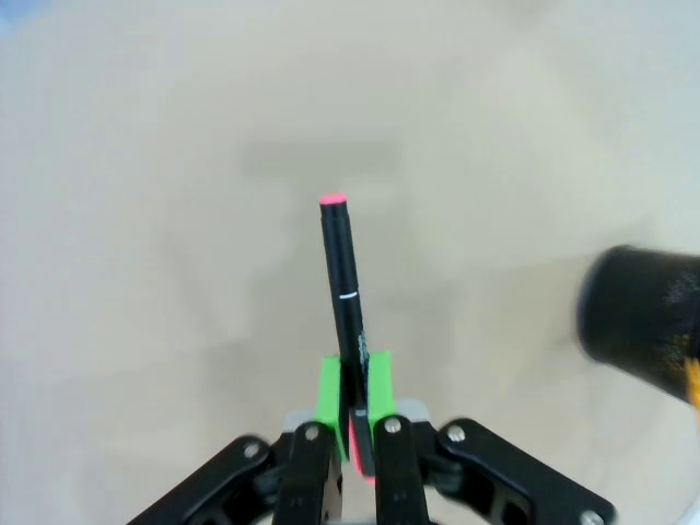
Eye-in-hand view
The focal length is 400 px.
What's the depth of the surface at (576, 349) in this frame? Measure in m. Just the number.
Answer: 0.229
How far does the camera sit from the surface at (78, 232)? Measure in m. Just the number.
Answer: 0.185
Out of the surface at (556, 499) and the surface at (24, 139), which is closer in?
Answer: surface at (556, 499)
